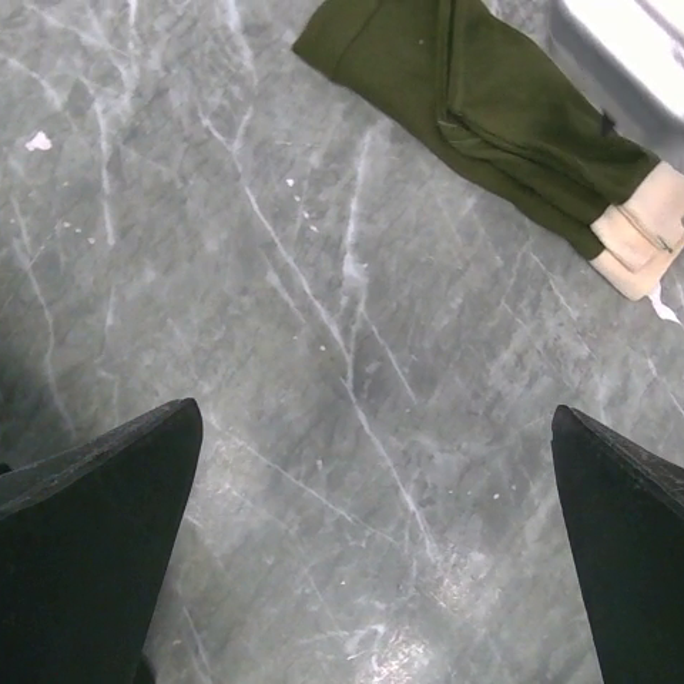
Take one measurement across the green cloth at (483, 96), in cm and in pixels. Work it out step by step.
Real span ≈ 8.7 cm
Endpoints: (439, 157), (526, 39)
Apparent span = √((526 - 439)² + (157 - 39)²) = 147 px
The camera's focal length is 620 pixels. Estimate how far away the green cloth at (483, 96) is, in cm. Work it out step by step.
Distance = focal length · real span / apparent span = 620 · 8.7 / 147 = 36.7 cm
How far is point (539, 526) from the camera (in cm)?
34.3
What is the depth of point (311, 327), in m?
0.340
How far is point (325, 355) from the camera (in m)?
0.339
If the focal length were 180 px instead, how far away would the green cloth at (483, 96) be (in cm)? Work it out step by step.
Distance = focal length · real span / apparent span = 180 · 8.7 / 147 = 10.7 cm
